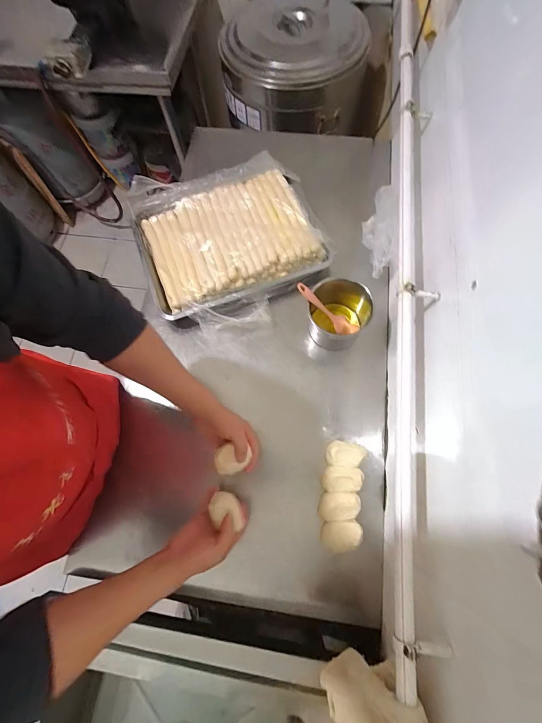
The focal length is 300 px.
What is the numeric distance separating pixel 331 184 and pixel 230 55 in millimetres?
568

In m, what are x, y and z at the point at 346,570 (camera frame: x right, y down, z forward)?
(0.145, 0.399, 0.576)

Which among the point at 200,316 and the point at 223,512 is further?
the point at 200,316

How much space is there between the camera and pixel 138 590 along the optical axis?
1.328ft

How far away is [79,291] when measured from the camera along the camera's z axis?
0.374m

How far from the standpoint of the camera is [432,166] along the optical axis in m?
0.686

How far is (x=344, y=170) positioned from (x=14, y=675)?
4.256 feet

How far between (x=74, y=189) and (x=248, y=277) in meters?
1.595

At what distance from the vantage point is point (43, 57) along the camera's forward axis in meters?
1.017

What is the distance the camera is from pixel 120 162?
5.325 feet

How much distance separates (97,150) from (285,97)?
3.701ft

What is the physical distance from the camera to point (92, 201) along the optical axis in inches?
67.44

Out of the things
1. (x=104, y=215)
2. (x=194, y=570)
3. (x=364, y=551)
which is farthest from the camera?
(x=104, y=215)

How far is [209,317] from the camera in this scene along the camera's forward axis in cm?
66.2

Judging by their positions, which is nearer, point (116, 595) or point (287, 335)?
point (116, 595)

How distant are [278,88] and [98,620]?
53.93 inches

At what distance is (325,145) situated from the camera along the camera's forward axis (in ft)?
3.175

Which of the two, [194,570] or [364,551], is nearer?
[194,570]

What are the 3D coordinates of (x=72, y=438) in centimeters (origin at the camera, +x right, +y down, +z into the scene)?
(-26.3, 10.2, 40.0)

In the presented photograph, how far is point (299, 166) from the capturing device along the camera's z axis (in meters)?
1.055

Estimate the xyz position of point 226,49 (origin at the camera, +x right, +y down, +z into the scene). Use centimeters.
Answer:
(-15.9, -110.0, 106.6)

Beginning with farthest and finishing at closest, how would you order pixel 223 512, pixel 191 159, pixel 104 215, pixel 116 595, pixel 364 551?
1. pixel 104 215
2. pixel 191 159
3. pixel 364 551
4. pixel 223 512
5. pixel 116 595

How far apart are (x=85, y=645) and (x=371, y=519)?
0.475 metres
